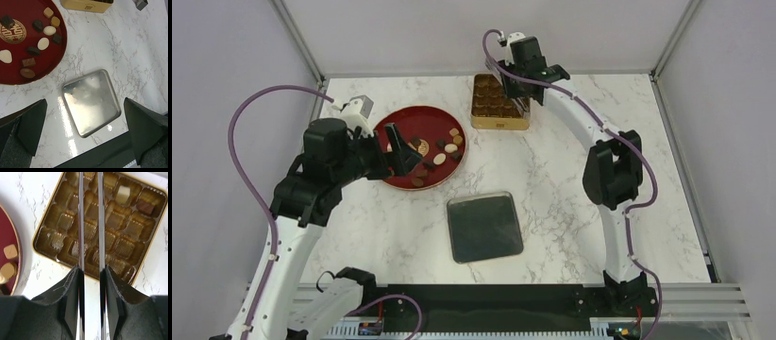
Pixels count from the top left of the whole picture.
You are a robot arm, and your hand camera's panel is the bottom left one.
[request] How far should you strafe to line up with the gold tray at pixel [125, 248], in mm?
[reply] 64 millimetres to the right
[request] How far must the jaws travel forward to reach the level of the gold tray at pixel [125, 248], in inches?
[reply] 4.2 inches
